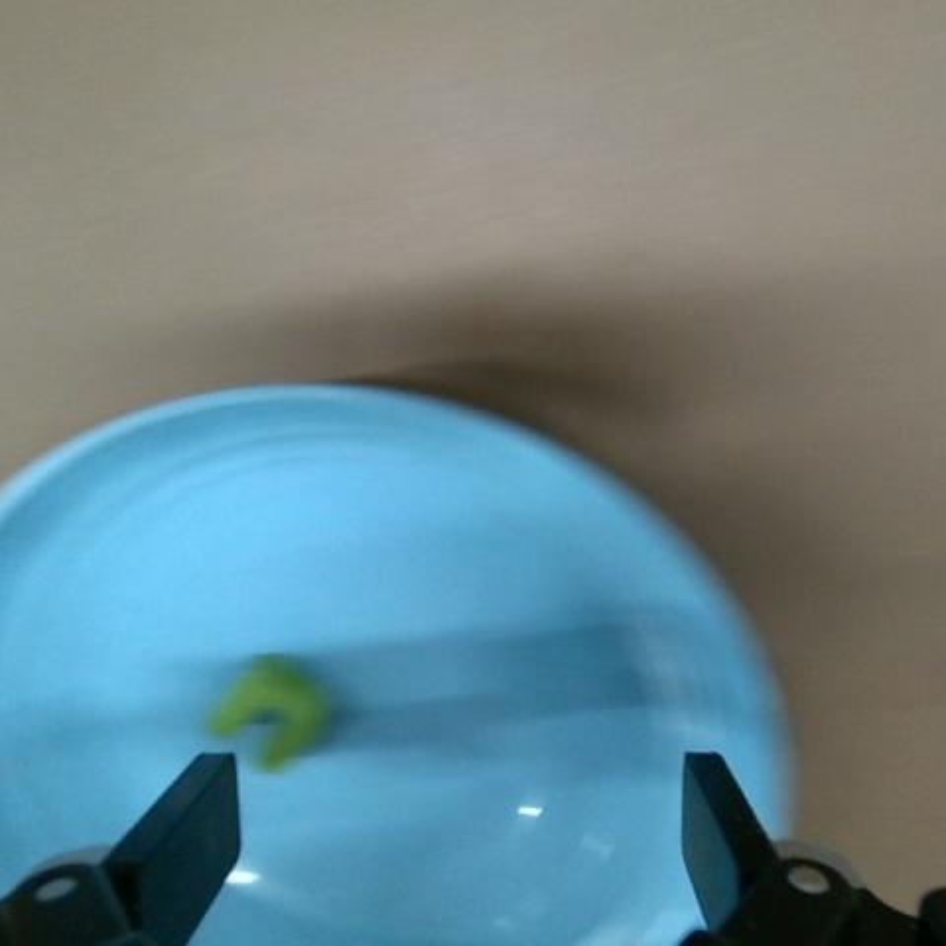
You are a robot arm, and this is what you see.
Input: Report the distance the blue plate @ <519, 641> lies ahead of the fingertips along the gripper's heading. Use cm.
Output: 1.5 cm.
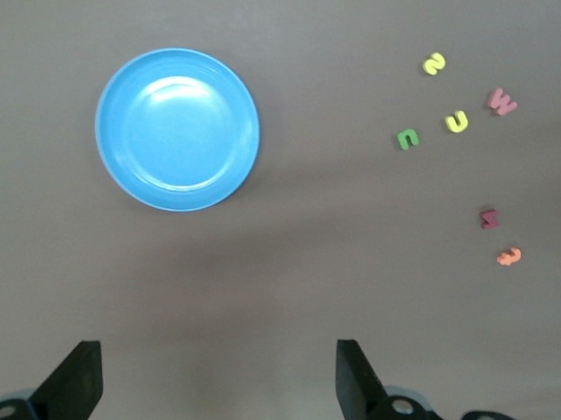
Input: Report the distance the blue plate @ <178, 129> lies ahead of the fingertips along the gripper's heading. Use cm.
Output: 34.8 cm.
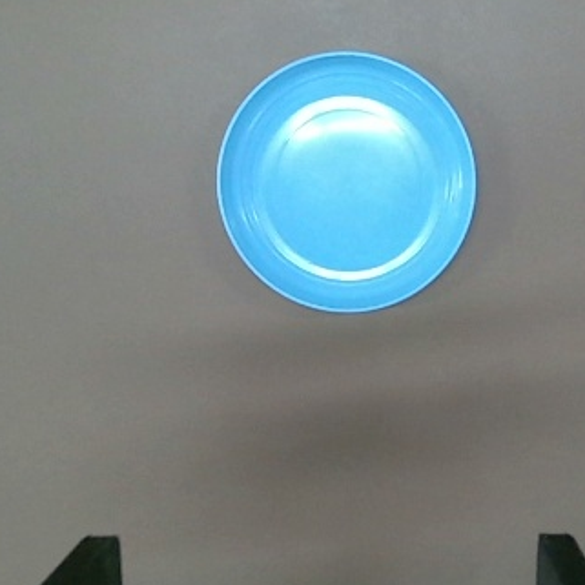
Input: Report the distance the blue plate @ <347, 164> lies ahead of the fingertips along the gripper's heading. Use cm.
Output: 40.0 cm.
